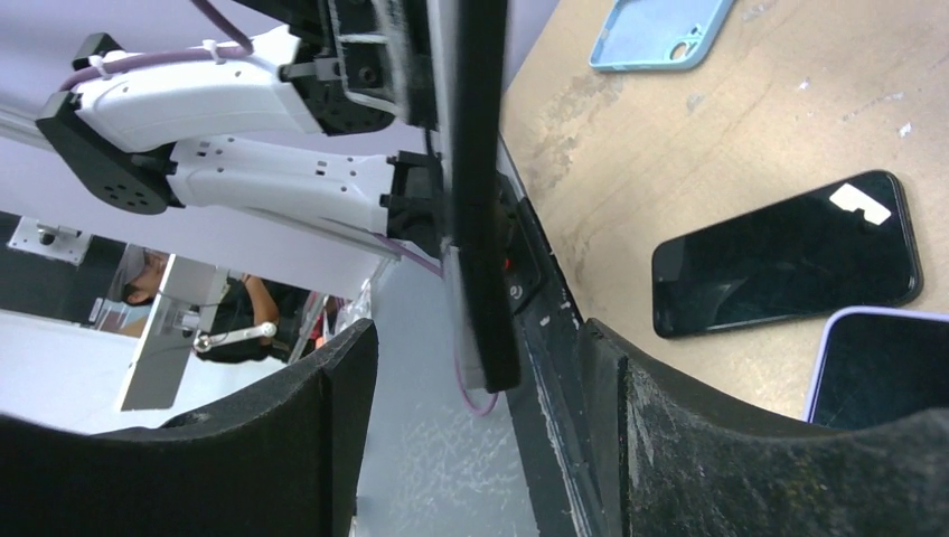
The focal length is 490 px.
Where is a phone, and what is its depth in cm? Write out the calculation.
Position in the image: (811, 256)
Opposite edges: (652, 272), (912, 234)
Size in the image = sqrt((912 - 652)^2 + (272 - 234)^2) = 263 px
Physical size: about 14.4 cm
Depth = focal length * physical size / size in the image = 490 * 14.4 / 263 = 26.8 cm
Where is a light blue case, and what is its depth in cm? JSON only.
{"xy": [657, 36], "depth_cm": 42.2}
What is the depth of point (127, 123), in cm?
36.6
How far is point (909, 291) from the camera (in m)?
0.216
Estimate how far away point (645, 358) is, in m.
0.108
